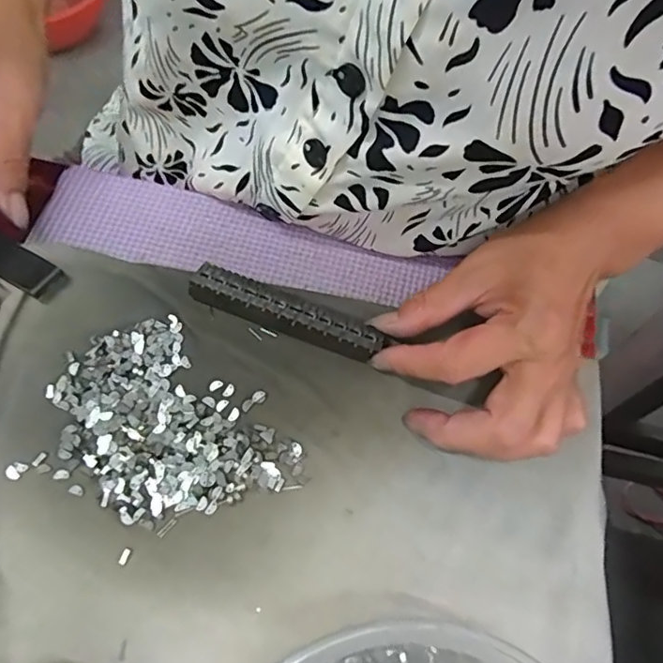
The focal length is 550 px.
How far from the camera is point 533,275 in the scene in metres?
0.24

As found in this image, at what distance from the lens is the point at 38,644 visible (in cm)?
21.1

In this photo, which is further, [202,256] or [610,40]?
[202,256]

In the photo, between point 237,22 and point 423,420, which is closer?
point 237,22

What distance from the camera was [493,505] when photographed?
256mm

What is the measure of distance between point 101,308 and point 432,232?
0.560 feet

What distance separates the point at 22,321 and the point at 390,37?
205mm

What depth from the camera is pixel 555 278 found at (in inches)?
9.44

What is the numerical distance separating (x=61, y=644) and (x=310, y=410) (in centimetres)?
13.7

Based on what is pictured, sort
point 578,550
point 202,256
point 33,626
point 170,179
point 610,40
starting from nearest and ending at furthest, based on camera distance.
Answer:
point 610,40
point 33,626
point 578,550
point 202,256
point 170,179

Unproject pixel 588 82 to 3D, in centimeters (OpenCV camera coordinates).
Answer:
(8.0, -7.8, 17.3)

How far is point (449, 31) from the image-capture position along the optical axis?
0.17 m

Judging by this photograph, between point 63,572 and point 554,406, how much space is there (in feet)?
0.71

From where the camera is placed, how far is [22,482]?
233mm

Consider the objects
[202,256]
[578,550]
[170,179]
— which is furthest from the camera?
[170,179]

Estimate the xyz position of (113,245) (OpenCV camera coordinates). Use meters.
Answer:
(-0.116, -0.046, 0.292)

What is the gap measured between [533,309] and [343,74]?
12.0cm

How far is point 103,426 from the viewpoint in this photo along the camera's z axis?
24.4 cm

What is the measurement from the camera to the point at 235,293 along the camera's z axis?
26.8cm

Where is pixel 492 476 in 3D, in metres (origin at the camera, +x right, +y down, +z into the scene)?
(0.076, 0.069, 0.259)

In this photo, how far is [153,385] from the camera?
0.26 metres

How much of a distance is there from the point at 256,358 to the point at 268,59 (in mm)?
132

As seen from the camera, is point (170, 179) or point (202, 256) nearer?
point (202, 256)
